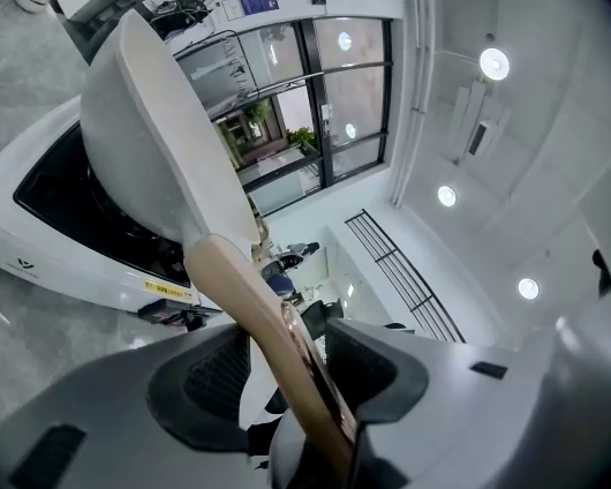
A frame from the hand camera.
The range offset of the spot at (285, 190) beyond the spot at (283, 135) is 0.75 metres.
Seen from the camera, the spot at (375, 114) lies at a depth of 2.87 metres.
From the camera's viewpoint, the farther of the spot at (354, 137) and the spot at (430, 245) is the spot at (430, 245).
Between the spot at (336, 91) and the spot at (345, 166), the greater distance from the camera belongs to the spot at (345, 166).
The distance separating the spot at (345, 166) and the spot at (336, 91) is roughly 1.61 metres.
